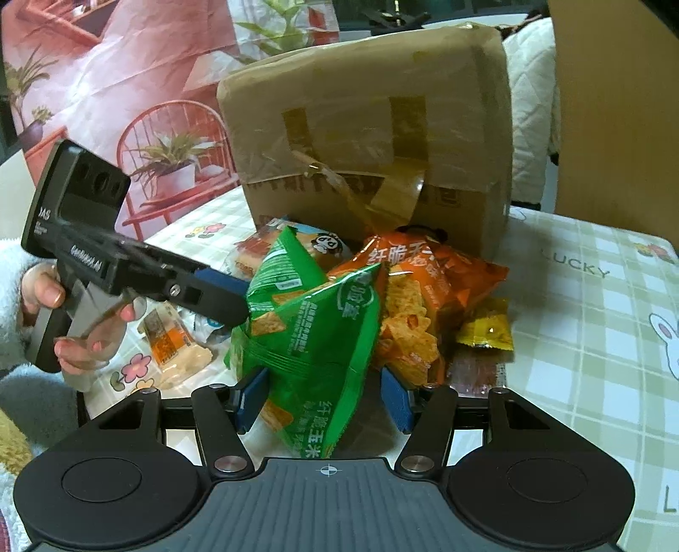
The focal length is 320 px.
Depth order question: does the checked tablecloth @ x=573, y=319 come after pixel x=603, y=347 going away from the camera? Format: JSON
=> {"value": true}
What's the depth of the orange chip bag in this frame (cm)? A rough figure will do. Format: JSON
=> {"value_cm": 20}
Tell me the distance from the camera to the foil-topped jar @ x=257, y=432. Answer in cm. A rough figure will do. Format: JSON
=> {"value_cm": null}
